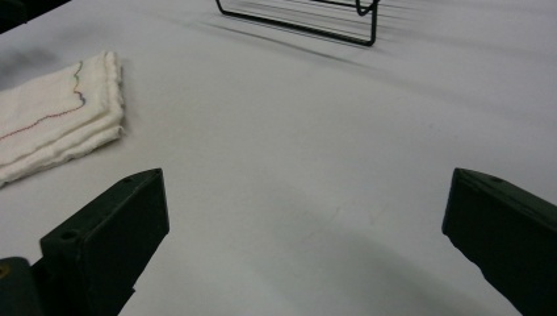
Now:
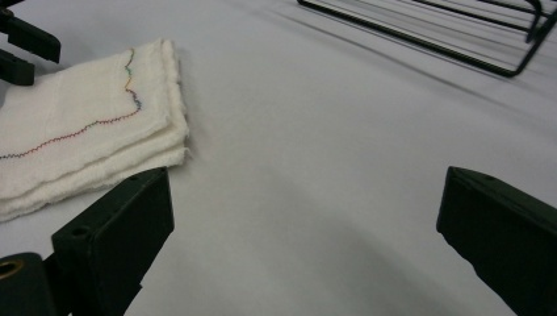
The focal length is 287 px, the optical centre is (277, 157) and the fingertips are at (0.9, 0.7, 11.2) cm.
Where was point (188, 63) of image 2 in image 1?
[130, 69]
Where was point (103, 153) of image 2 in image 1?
[51, 137]
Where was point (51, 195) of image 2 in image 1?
[8, 174]
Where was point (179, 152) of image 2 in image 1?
[113, 129]
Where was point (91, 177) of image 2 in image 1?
[41, 156]
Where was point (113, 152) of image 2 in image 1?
[60, 135]
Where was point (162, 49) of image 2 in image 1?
[105, 59]
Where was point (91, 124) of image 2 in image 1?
[42, 118]
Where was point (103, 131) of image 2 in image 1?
[52, 122]
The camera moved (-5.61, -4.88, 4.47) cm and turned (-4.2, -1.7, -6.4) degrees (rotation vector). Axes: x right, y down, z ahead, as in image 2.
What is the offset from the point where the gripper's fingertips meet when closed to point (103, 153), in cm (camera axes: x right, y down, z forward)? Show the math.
Match in image 1: (51, 137)
Lens distortion: small
With the camera's turn undone = (51, 137) rotated by (4.2, 1.7, 6.4) degrees = (67, 92)
Disparity in y = 92 - 153 = -61 px
Pixels from centre = 92 - 157 = -65 px
Depth = (focal length * move down - pixels from centre * move ahead) / disparity = (287 * (-4.88) - (-65) * 4.47) / (-61) = (-1400.56 - (-290.55)) / (-61) = -1110.01 / (-61) = 18.2 cm
Right of the camera ≈ -11.2 cm
Down from the camera ≈ -0.3 cm
Offset = (right, down, depth) - fingertips = (-11.2, -0.3, 18.2) - (0.9, 0.7, 11.2) = (-12.1, -1.0, 7.0) cm
Would the fingertips close on that exact spot? no
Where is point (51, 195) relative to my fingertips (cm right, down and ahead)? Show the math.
Match in image 1: (8, 174)
Lens distortion: small
With the camera's turn undone = (8, 174) rotated by (4.2, 1.7, 6.4) degrees = (24, 124)
Disparity in y = 124 - 195 = -71 px
Pixels from centre = 124 - 157 = -33 px
Depth = (focal length * move down - pixels from centre * move ahead) / disparity = (287 * (-4.88) - (-33) * 4.47) / (-71) = (-1400.56 - (-147.51)) / (-71) = -1253.05 / (-71) = 17.6 cm
Right of the camera = (x - centre x) * depth / focal length = (51 - 277) * 17.6 / 287 = -13.9 cm
Down from the camera = (y - centre y) * depth / focal length = (195 - 157) * 17.6 / 287 = 2.3 cm
Offset = (right, down, depth) - fingertips = (-13.9, 2.3, 17.6) - (0.9, 0.7, 11.2) = (-14.8, 1.6, 6.4) cm
Would the fingertips close on that exact spot? no
